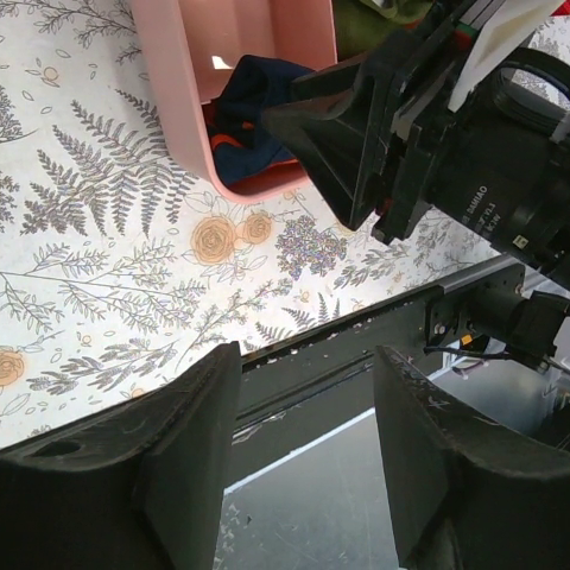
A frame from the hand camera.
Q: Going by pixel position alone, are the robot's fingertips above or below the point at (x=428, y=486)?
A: above
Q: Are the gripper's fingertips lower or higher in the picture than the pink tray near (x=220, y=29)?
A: lower
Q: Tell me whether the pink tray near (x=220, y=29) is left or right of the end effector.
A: left
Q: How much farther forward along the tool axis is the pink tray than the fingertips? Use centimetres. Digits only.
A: 29.1
